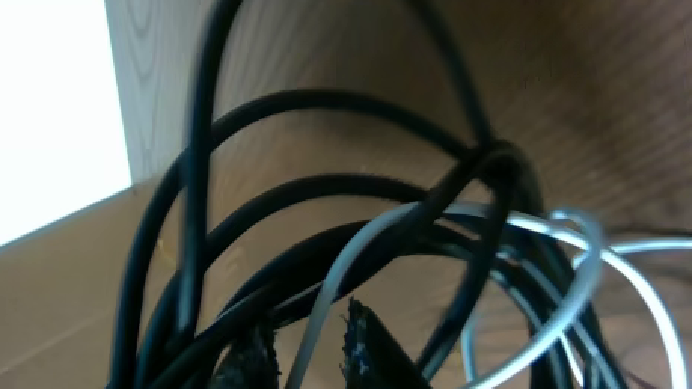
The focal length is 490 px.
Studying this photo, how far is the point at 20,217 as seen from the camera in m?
0.867

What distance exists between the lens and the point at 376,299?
1.103ft

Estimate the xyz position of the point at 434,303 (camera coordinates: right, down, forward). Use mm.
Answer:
(49, 61, 283)

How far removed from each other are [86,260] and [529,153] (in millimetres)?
974

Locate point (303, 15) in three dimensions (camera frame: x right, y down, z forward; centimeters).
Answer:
(-2.3, -9.5, 25.5)

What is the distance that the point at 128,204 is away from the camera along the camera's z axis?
101.8 cm

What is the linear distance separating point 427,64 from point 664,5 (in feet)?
0.283

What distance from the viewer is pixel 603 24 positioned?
5.76 inches

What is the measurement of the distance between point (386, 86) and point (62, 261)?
3.054 feet

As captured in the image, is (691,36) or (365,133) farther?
(365,133)

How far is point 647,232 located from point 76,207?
3.373ft

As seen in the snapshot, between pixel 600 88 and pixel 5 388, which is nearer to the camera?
pixel 600 88

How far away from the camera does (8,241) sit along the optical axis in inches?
35.75

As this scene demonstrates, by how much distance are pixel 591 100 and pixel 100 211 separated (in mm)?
1027

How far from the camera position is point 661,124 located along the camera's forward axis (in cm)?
14.8

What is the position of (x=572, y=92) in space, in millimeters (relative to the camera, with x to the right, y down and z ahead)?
(72, -33, 163)

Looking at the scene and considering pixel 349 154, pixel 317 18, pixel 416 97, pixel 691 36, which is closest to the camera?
pixel 691 36

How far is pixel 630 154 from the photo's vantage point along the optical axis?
0.158 meters

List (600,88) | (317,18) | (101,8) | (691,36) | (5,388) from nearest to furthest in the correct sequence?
1. (691,36)
2. (600,88)
3. (317,18)
4. (101,8)
5. (5,388)

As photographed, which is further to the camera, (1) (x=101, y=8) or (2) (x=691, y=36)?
(1) (x=101, y=8)

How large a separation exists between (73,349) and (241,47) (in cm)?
80.7

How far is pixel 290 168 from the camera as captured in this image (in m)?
0.350

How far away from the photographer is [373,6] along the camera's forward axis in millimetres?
213
